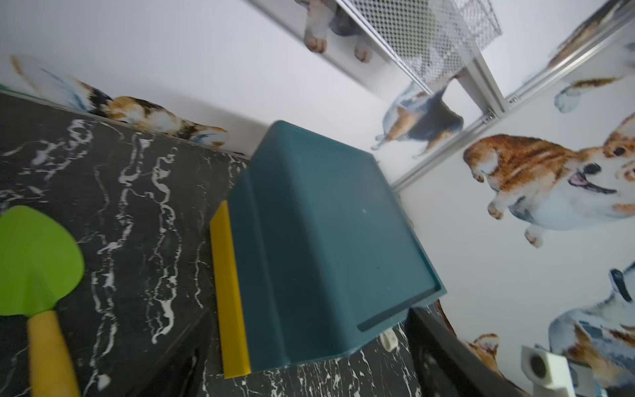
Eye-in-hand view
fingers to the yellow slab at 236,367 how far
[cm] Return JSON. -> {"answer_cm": 21.3}
